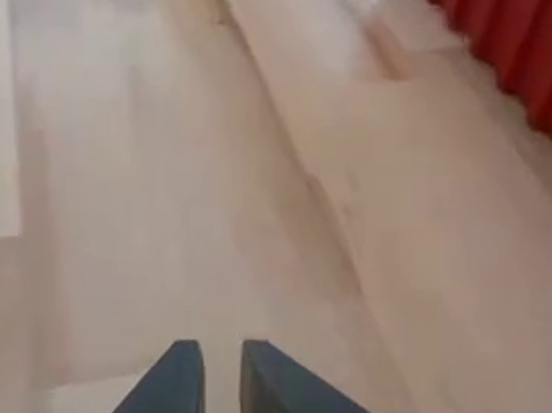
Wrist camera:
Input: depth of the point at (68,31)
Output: 38.7 centimeters
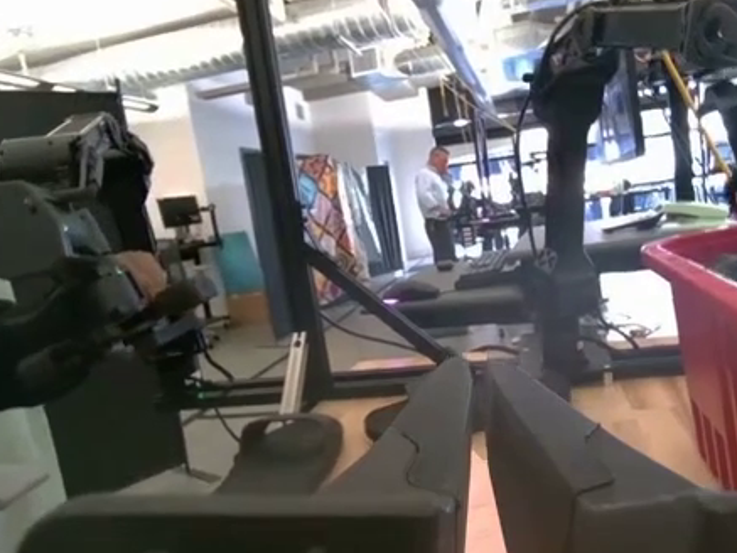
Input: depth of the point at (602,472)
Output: 6.0 centimeters
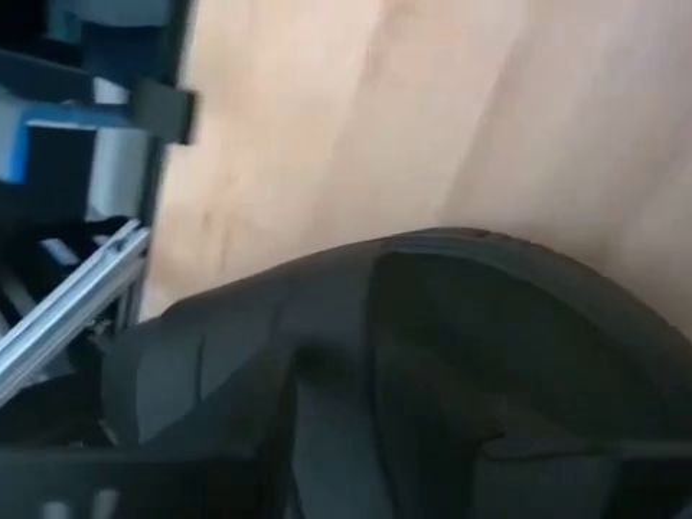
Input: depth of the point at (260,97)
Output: 19.2 centimeters
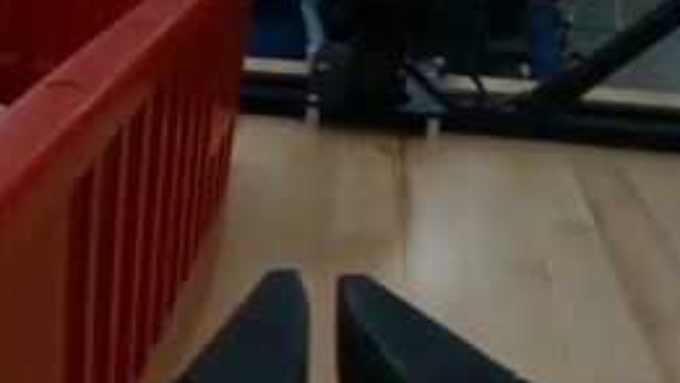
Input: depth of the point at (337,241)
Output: 57.1 centimeters
